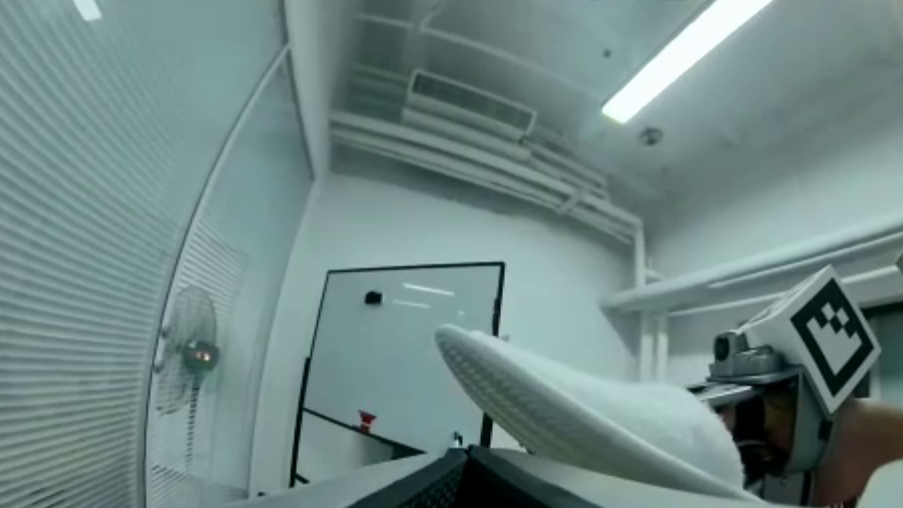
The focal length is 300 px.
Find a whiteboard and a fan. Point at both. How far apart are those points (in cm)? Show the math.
Whiteboard: pixel (377, 363), depth ≈ 148.8 cm
Fan: pixel (187, 355), depth ≈ 81.8 cm
Difference across the image ≈ 52.9 cm
Depth difference = 148.8 - 81.8 = 67.0 cm
Straight-line distance = sqrt(difference across the image^2 + depth difference^2) = sqrt(52.9^2 + 67.0^2) = 85.4 cm
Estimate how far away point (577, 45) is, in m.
1.61
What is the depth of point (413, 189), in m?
2.41
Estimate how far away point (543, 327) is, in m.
2.51
